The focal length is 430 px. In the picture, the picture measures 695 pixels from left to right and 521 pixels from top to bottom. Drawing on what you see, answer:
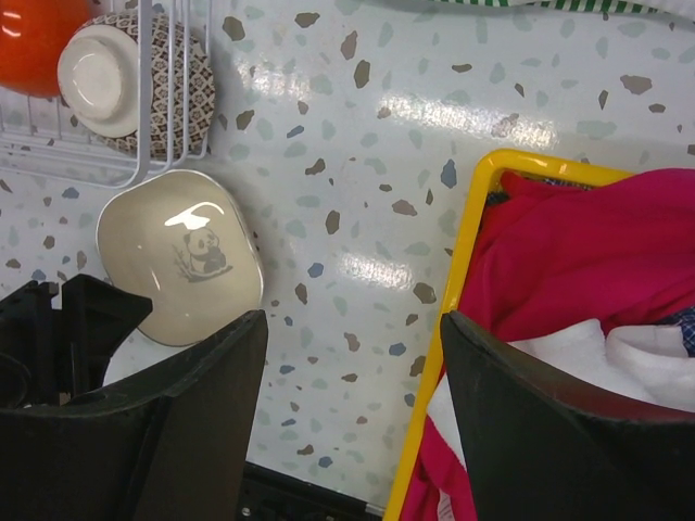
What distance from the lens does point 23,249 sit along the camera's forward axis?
17.30 inches

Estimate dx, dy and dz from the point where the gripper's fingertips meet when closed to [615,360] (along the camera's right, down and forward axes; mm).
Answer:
(142, 33, 80)

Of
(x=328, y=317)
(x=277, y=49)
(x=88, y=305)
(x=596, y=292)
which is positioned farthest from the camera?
(x=328, y=317)

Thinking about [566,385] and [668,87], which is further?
[668,87]

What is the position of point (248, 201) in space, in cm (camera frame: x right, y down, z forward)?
(-9.5, -5.8, 37.5)

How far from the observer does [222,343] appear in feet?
0.359

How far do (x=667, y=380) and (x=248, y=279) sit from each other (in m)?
0.320

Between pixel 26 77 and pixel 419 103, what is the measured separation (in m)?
0.307

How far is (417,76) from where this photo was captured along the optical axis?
323 mm

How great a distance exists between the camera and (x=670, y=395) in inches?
9.40

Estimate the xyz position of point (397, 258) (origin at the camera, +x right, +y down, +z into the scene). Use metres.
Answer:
(0.035, -0.007, 0.360)

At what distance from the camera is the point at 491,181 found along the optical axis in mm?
278

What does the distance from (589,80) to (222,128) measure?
288mm

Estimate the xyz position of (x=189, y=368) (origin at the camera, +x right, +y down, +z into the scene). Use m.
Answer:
(-0.036, 0.022, 0.092)

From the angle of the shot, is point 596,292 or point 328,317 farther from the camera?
point 328,317

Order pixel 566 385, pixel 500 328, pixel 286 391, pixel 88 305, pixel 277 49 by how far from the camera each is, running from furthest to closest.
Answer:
1. pixel 286 391
2. pixel 277 49
3. pixel 88 305
4. pixel 500 328
5. pixel 566 385

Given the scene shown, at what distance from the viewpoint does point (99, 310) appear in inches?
12.59

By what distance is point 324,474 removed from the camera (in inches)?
16.85

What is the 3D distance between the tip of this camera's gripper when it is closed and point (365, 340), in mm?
239

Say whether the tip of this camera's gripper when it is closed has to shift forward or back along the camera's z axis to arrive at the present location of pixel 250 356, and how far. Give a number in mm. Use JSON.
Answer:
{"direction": "back", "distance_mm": 23}

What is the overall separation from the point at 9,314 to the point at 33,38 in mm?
204

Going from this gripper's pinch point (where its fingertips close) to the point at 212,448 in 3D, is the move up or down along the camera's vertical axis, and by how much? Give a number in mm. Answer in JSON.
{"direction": "down", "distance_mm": 23}

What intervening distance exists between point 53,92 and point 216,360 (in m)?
0.378

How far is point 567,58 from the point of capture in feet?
0.982

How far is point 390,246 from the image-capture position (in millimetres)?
359

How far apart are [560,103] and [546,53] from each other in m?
0.036

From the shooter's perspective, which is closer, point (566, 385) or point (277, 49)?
point (566, 385)
